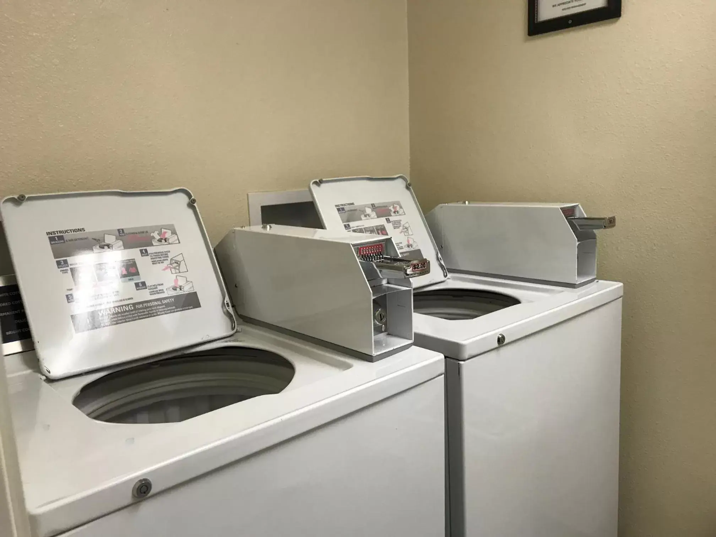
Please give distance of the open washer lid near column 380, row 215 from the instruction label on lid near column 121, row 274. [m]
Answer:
0.67 m
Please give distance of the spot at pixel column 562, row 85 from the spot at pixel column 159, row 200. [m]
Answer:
0.99 m
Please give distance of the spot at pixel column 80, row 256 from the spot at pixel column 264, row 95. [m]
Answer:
0.65 m
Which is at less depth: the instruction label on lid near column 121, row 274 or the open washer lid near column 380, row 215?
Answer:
The instruction label on lid
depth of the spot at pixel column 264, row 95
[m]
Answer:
1.90 m
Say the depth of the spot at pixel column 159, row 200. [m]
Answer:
1.63 m
